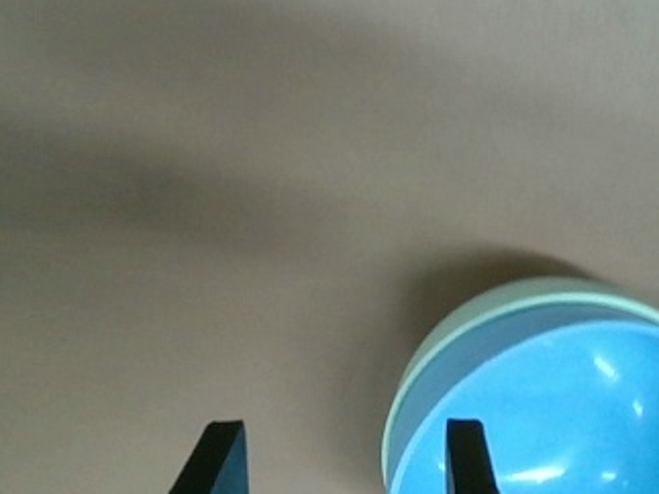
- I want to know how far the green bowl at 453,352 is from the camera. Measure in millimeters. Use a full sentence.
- The green bowl at 453,352 sits 274 millimeters from the camera.
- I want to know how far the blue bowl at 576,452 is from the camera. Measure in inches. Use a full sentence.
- From the viewpoint of this photo, the blue bowl at 576,452 is 13.1 inches away.
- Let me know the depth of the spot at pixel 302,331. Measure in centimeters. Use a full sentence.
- The spot at pixel 302,331 sits 34.2 centimeters from the camera.
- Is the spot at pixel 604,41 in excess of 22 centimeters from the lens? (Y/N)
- Y
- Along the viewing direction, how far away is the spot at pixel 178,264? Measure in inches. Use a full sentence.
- From the viewpoint of this photo, the spot at pixel 178,264 is 13.1 inches away.
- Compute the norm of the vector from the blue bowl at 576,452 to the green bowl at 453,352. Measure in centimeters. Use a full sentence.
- The blue bowl at 576,452 and the green bowl at 453,352 sit about 9.7 centimeters from each other.
